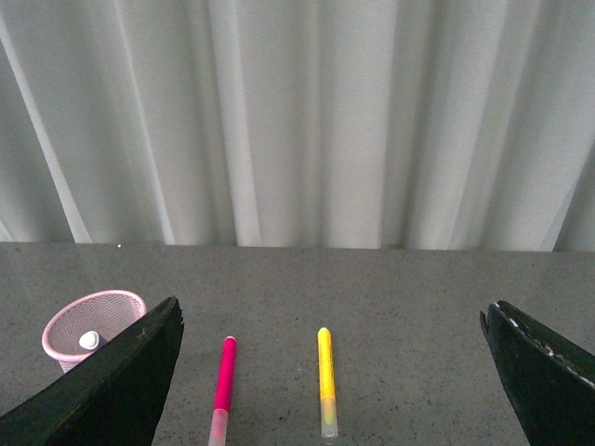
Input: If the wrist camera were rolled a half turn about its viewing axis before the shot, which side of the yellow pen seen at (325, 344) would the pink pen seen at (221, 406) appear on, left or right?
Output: Right
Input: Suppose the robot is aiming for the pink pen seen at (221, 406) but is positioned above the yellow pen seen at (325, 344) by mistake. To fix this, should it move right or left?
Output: Left
